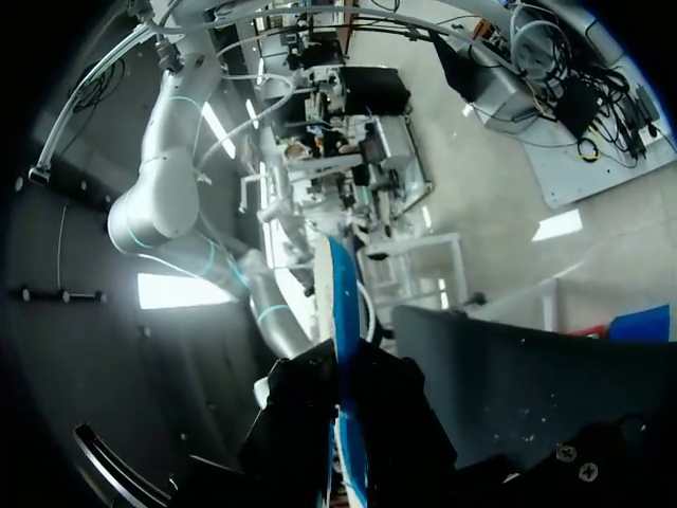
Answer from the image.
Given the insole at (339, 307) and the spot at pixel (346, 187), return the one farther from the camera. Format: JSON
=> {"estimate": "spot at pixel (346, 187)"}
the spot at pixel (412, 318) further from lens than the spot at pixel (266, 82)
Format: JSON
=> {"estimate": false}
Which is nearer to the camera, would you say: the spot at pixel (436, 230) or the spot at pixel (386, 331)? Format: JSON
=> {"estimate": "spot at pixel (386, 331)"}
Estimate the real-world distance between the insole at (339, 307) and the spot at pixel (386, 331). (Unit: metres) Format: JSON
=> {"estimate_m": 1.3}
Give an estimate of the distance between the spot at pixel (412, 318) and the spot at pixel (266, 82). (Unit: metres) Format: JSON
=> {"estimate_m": 5.4}
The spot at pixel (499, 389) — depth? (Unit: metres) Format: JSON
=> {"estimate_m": 0.2}
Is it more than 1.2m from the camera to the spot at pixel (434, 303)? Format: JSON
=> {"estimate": true}
